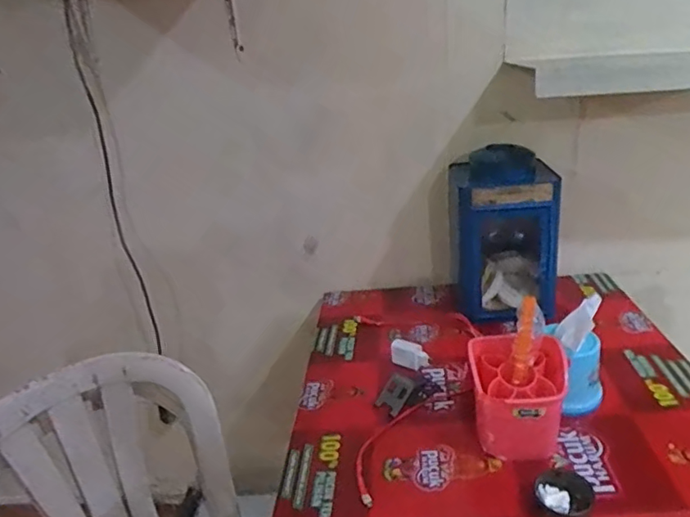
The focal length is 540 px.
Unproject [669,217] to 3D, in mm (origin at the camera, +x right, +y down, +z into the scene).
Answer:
(953, -121, 1511)

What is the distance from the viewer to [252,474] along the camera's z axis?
192.2 centimetres

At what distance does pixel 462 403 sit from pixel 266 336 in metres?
0.834

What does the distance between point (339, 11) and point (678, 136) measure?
97.7 centimetres

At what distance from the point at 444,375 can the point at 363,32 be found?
887 mm

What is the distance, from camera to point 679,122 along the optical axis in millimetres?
1397

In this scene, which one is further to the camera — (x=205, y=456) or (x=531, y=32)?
(x=531, y=32)

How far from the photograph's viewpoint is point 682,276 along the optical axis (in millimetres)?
1563

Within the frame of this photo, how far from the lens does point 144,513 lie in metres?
1.207

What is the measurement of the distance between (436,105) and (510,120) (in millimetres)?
203

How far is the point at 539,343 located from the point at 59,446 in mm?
958

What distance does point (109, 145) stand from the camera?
1527 mm

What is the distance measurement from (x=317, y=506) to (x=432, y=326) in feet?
1.910

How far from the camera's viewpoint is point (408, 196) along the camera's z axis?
1549 millimetres

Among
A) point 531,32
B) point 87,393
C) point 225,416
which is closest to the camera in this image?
point 87,393

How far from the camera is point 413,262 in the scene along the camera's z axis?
161.2 cm

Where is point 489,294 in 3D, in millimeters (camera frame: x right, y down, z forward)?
(365, 92, 1336)

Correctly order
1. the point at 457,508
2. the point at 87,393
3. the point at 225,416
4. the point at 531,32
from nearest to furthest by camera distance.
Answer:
the point at 457,508 → the point at 87,393 → the point at 531,32 → the point at 225,416

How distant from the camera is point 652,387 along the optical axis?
1.030 m

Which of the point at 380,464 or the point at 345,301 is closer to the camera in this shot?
the point at 380,464

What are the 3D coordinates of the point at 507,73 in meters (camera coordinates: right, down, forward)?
(0.425, -0.483, 1.371)

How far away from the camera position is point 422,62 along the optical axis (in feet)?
4.652

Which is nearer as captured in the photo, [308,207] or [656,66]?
[656,66]
